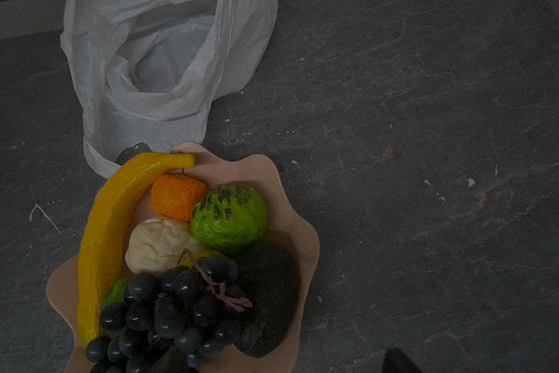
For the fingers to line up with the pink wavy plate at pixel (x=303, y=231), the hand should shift 0.018 m to the right.
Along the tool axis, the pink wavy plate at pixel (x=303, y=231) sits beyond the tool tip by 0.153 m.
